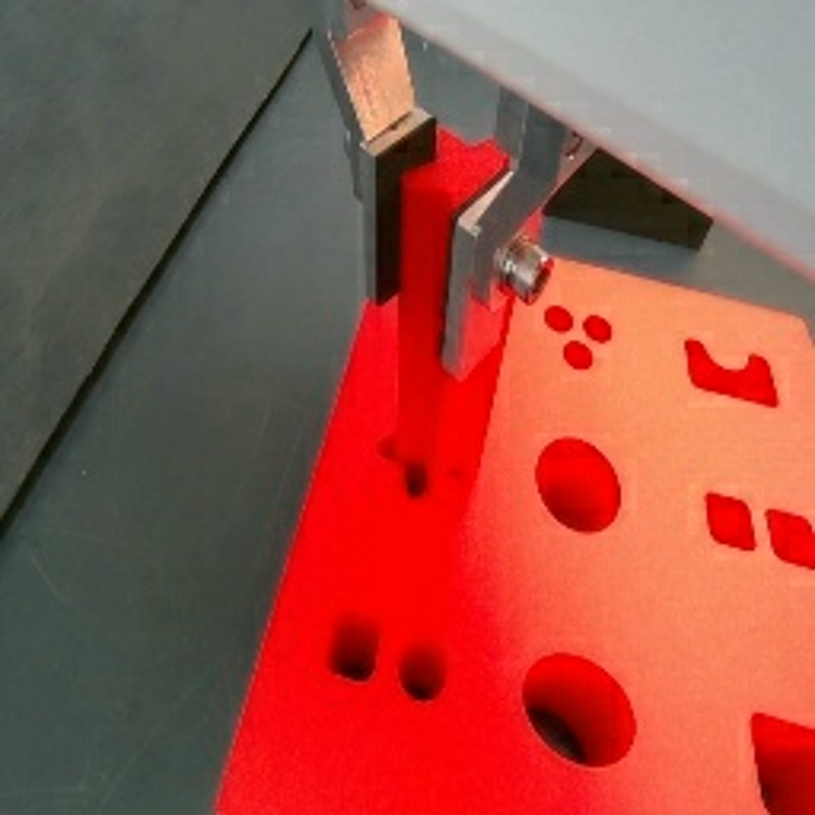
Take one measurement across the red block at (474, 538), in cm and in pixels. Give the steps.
True size ~ 20.9 cm
Opposite edges: (297, 538), (803, 538)
Size in the image = 803 - 297 = 506 px
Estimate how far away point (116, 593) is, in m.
0.229
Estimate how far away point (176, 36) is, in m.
0.366
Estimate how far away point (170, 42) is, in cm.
36.1
